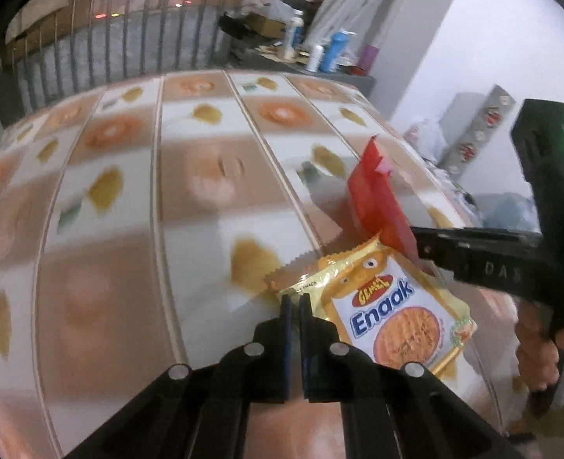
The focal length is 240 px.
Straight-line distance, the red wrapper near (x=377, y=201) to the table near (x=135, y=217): 15.8 centimetres.
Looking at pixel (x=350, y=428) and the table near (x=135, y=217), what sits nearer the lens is pixel (x=350, y=428).
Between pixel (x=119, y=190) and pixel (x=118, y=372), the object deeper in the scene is pixel (x=119, y=190).
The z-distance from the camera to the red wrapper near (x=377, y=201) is 14.1 centimetres.
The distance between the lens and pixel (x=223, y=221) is 15.4 centimetres.
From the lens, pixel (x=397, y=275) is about 13.2 centimetres away.
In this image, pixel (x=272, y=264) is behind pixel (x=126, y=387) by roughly 6.2 centimetres.
